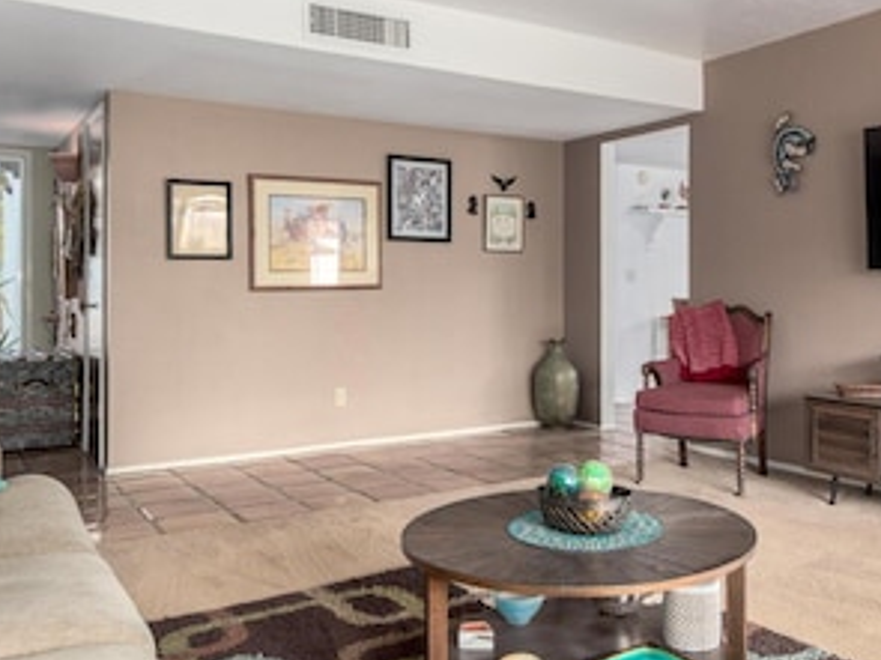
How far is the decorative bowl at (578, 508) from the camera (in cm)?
216.9
